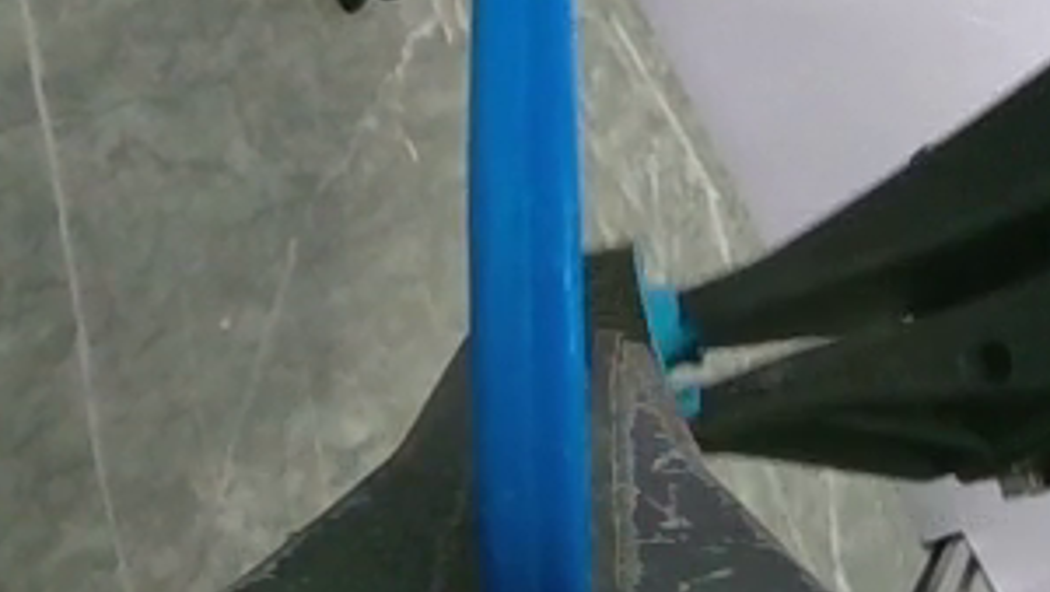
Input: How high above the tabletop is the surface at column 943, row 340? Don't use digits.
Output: Nineteen centimetres
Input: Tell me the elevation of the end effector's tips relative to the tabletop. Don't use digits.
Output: Twenty centimetres
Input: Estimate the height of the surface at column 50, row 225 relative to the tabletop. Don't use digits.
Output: Zero centimetres
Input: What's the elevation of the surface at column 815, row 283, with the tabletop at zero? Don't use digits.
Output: Seventeen centimetres
